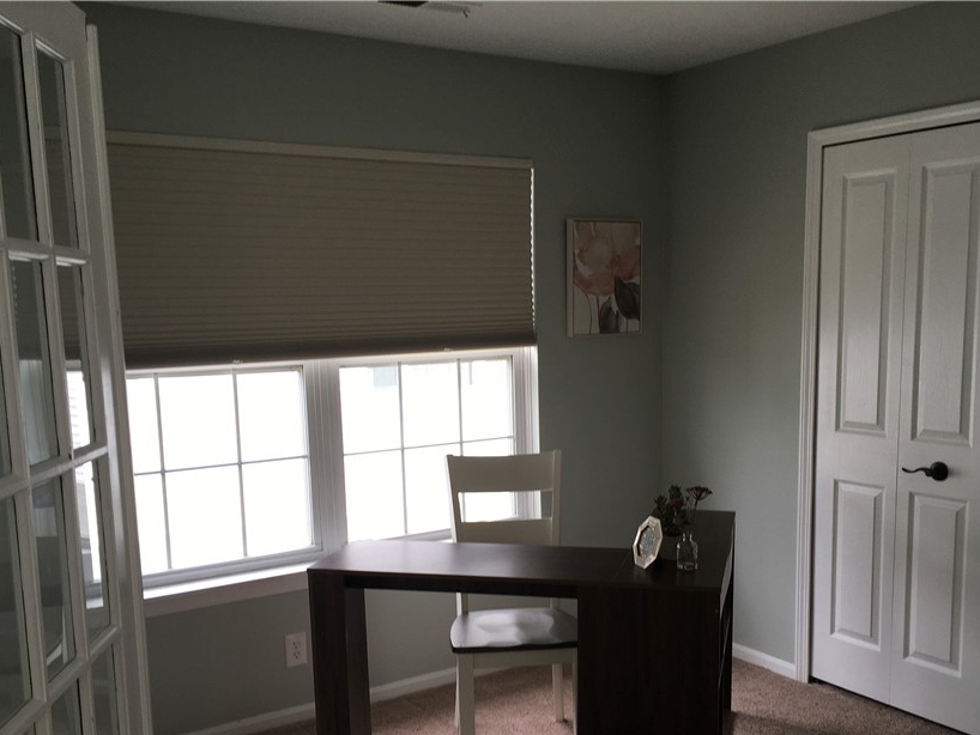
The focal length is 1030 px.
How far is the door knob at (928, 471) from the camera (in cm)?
347.7
